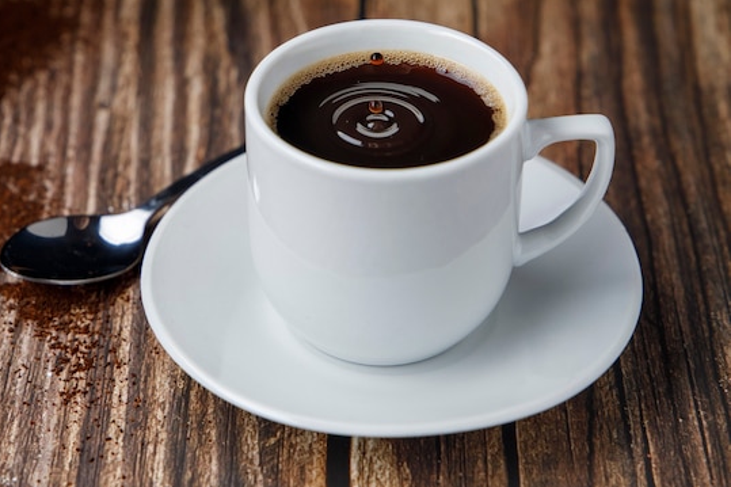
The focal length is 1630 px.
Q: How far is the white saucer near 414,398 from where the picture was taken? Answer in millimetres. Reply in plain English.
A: The camera sees the white saucer near 414,398 at a depth of 437 mm.
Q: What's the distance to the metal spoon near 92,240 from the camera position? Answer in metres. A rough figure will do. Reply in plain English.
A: Along the camera's viewing axis, the metal spoon near 92,240 is 0.52 m out.
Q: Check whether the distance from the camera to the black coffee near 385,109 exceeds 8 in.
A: Yes.
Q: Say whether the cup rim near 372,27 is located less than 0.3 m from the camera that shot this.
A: No.
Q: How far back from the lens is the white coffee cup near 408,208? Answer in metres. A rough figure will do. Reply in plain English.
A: The white coffee cup near 408,208 is at a depth of 0.42 m.
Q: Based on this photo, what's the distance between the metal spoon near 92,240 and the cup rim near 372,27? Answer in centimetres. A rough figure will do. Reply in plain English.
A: The Euclidean distance from the metal spoon near 92,240 to the cup rim near 372,27 measures 12 cm.
